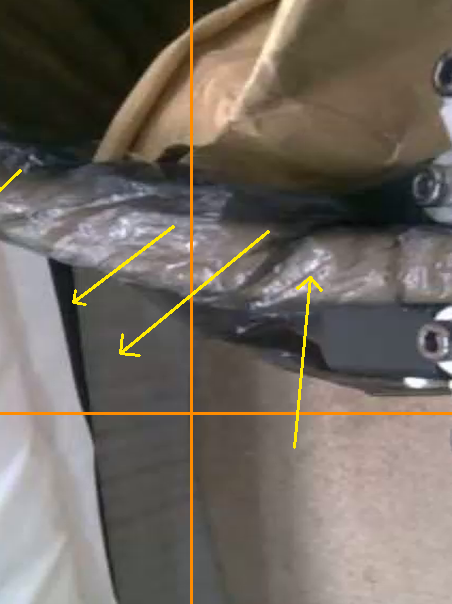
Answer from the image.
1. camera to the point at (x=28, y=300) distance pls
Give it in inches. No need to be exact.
21
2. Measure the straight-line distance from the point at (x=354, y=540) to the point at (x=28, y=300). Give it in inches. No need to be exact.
18
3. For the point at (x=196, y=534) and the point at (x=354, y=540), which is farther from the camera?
point at (x=196, y=534)
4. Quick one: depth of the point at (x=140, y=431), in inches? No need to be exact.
30
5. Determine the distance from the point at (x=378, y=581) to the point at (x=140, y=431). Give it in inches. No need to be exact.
13
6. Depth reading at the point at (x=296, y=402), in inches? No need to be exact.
29
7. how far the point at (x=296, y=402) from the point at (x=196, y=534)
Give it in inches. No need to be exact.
11
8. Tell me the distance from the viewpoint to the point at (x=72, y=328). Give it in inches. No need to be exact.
26
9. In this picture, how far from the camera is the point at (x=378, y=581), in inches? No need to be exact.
26
